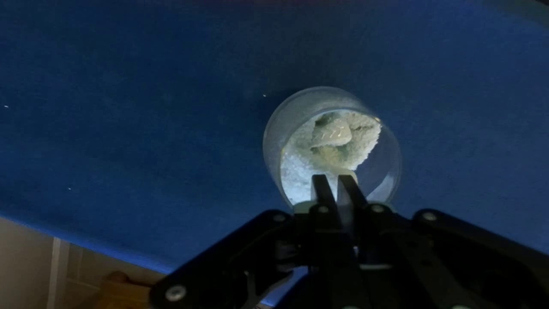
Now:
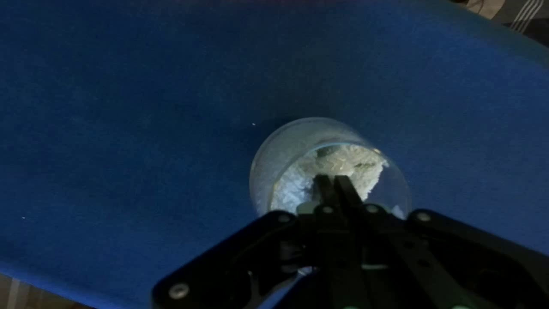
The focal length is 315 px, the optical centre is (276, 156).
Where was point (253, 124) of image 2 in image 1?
[264, 95]
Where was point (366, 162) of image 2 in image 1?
[365, 125]
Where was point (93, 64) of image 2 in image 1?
[118, 49]
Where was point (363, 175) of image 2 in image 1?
[363, 137]
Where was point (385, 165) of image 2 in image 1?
[383, 128]
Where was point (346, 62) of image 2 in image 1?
[347, 32]
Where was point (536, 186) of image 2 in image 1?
[533, 140]
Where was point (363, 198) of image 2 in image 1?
[364, 159]
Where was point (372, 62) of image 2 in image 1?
[371, 30]
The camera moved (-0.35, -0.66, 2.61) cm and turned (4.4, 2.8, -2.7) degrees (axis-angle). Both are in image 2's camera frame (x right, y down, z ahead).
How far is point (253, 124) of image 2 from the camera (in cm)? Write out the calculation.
In image 1: (264, 95)
Lens distortion: small
Without the rotation = (264, 95) rotated by (-4.4, -2.8, 2.7) degrees = (251, 119)
Shift in y = 119 − 124 = -5 px, too small to triangulate
Depth ≈ 24.6 cm
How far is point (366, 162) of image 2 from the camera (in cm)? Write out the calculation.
In image 1: (365, 125)
Lens distortion: small
Without the rotation = (365, 125) rotated by (-4.4, -2.8, 2.7) degrees = (349, 153)
Shift in x = 349 − 366 = -17 px
Pixels from centre = 349 − 276 = 73 px
Depth = (focal length × move right − pixels from centre × move ahead) / shift = (315 × (-0.35) − 73 × 2.61) / (-17) = (-110.25 − 190.53) / (-17) = -300.78 / (-17) = 17.7 cm
